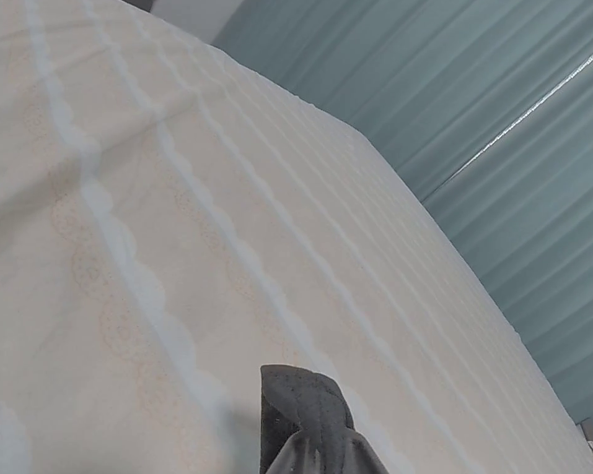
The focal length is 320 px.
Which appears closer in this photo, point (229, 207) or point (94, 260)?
point (94, 260)

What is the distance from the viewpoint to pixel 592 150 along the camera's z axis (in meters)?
0.957

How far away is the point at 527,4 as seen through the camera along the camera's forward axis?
1.014 metres

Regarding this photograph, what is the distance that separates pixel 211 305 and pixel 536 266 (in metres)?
1.406

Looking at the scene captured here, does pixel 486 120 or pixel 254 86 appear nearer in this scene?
pixel 254 86

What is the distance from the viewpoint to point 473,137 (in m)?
1.208

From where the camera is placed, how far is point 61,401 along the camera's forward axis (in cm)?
8.4

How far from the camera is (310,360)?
176mm

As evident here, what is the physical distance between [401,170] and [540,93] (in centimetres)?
68.6

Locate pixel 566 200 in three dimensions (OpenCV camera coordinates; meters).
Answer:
(1.072, -0.173, 1.032)

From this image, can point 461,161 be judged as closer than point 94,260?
No

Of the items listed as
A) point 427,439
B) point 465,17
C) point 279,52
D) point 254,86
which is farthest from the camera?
point 279,52

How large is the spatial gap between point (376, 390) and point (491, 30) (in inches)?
61.60

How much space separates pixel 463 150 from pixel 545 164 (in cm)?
34.6

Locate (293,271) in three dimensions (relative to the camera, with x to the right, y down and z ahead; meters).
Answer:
(-0.002, 0.024, 0.227)

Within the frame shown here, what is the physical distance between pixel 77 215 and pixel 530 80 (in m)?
1.541

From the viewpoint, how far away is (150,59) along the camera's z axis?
0.997 ft

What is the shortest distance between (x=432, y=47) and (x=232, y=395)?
158.4 cm

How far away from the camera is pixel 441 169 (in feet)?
4.235

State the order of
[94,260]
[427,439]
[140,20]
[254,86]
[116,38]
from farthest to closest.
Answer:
[254,86] > [140,20] > [116,38] > [427,439] > [94,260]

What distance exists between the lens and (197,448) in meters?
0.103

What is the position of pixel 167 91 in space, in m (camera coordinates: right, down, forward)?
(-0.120, -0.136, 0.280)

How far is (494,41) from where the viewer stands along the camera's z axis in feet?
3.651
